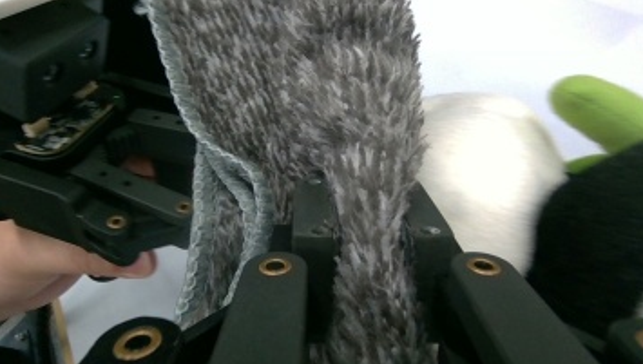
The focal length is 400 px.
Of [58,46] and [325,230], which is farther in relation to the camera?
[58,46]

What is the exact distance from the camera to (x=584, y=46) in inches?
10.64

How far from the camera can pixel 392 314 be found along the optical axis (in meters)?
0.08

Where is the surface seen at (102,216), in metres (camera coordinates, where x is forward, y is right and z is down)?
(0.141, -0.078, 0.012)

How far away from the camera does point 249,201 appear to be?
4.49 inches

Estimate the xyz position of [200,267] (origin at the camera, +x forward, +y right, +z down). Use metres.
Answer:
(0.115, -0.035, 0.025)

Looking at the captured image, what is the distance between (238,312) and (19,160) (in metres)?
0.13

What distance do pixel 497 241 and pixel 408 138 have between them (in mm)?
39

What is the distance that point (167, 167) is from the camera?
184 millimetres

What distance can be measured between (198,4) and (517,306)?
0.387 ft

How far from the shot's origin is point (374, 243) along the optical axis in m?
0.08

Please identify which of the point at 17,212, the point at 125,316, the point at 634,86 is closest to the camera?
the point at 17,212

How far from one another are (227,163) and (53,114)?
0.09 meters

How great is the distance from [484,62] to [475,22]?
0.159ft

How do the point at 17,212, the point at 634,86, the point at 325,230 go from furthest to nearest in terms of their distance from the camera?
1. the point at 634,86
2. the point at 17,212
3. the point at 325,230

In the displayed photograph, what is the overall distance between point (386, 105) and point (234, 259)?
61mm

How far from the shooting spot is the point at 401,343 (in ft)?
0.25

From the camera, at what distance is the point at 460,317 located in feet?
0.21

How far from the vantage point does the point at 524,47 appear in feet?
0.95

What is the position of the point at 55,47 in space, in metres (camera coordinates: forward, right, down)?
(0.131, -0.089, -0.045)

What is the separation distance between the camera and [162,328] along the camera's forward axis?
0.199 ft

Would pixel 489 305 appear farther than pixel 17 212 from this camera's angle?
No

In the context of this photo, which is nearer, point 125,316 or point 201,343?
point 201,343
